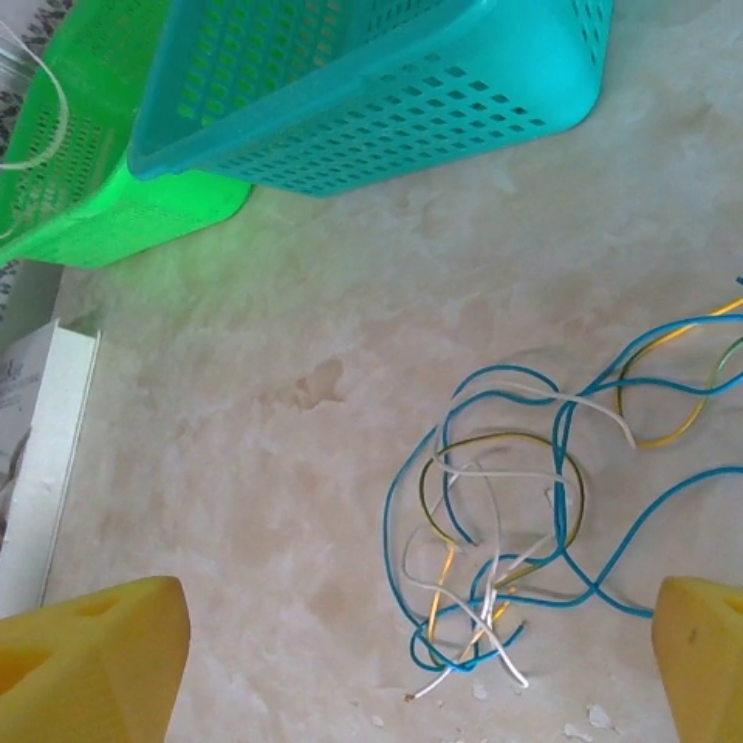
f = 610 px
distance from fingertips to the green basket at (75, 209) - 40.2 centimeters.
the teal basket at (305, 96) up/down from approach axis (gripper frame) - 6.9 centimeters up.
side shift to align with the teal basket at (305, 96) - 4.0 centimeters left.
jaw tips to the teal basket at (305, 96) forward along the gripper's pointing direction - 17.2 centimeters.
